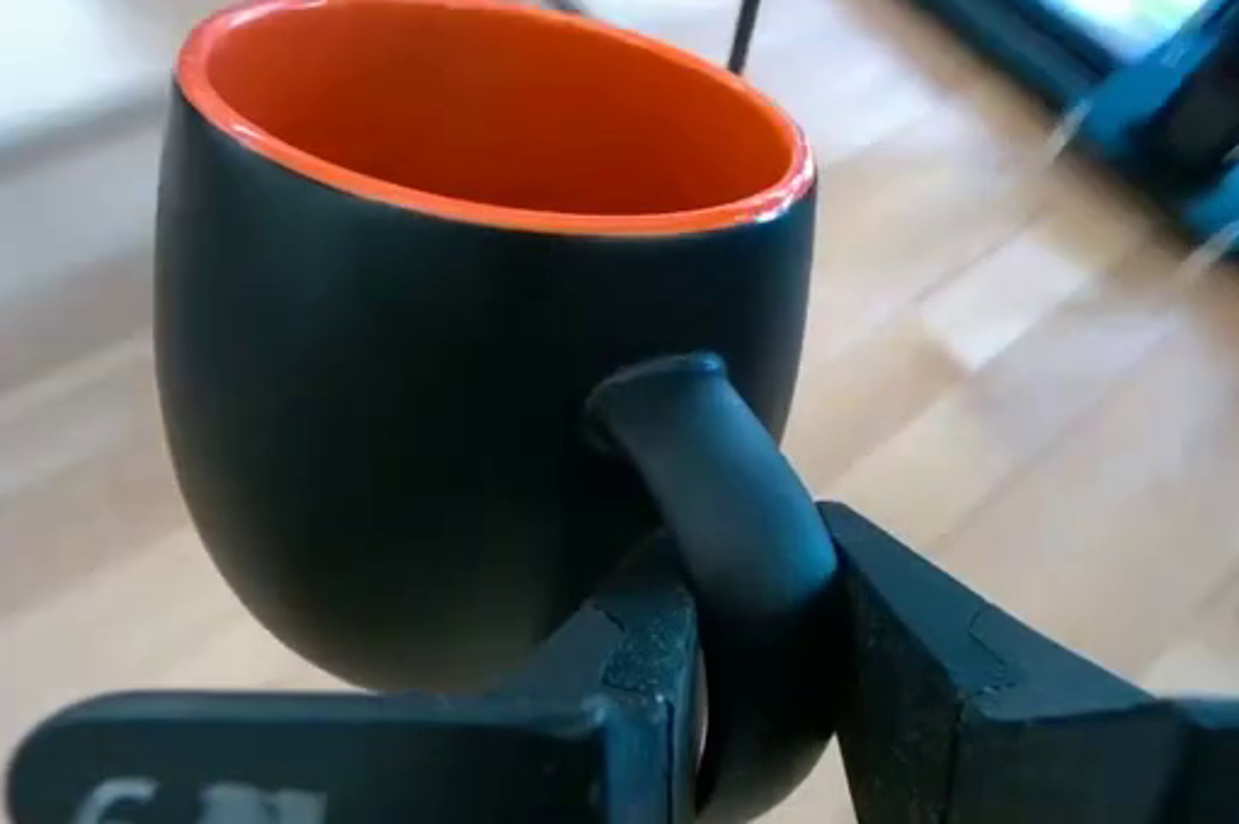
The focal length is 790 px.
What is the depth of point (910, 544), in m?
0.343
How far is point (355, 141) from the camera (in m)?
0.129
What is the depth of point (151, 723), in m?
0.035
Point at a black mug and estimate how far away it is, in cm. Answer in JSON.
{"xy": [459, 207], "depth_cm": 8.2}
